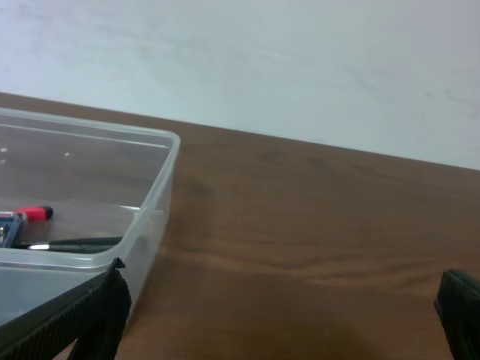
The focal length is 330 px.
If the gripper were to line up with the container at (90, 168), would it shift left or right? Tell me briefly.

Left for the container.

How much farther forward along the approach axis is the container than the fingertips in inches? Tell me briefly.

About 9.8 inches.

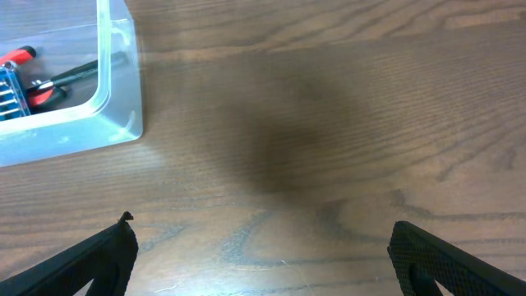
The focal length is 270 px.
If the gripper were to line up with the container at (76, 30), would it shift left or right? Tell me briefly.

Left for the container.

How much farther forward along the approach axis is the container than the fingertips in inches? Tell me briefly.

About 11.0 inches.

